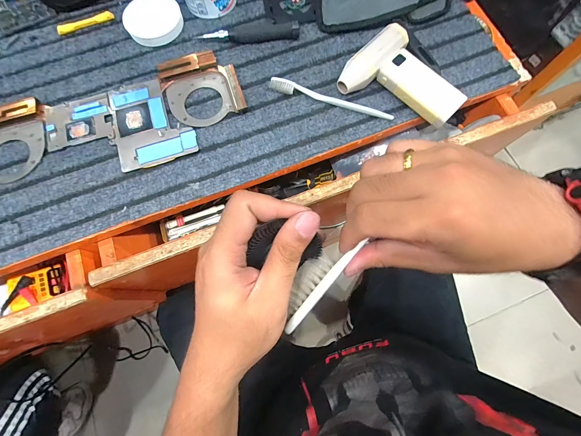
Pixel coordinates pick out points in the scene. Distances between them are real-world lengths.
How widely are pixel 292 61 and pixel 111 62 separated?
25.4 cm

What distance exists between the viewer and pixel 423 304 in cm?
46.6

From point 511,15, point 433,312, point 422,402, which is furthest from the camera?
point 511,15

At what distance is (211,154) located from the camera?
35.0 centimetres

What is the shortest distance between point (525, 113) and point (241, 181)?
374mm

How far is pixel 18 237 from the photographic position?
0.325 m

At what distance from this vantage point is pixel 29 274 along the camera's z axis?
398 millimetres

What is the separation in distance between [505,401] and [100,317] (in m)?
0.908

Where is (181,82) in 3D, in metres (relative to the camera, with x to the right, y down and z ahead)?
(-0.146, -0.181, 0.377)

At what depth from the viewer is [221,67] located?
381mm

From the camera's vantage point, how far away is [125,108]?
0.366m

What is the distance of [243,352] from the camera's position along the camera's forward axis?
0.175 m

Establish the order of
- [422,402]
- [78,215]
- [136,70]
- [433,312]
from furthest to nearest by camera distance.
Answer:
[433,312], [136,70], [78,215], [422,402]

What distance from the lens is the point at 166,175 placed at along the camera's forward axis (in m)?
0.345

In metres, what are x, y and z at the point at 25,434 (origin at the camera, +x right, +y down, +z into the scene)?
(-0.492, 0.402, 0.523)

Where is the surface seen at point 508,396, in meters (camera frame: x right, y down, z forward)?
(0.218, 0.179, 0.282)

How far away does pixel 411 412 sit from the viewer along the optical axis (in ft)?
0.894

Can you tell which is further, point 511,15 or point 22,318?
point 511,15

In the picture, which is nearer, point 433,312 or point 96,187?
point 96,187

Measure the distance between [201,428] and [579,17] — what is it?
108.6 cm

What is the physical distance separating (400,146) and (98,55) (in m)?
0.440

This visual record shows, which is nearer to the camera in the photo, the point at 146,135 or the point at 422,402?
the point at 422,402

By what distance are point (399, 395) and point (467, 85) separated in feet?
1.272
